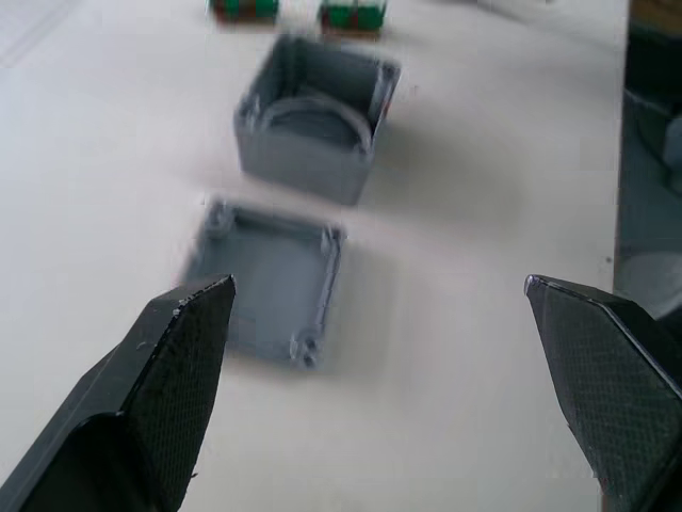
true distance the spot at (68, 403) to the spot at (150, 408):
1 cm
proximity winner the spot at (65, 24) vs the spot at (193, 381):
The spot at (193, 381)
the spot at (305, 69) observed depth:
25 cm
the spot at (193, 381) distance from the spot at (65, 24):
32 cm
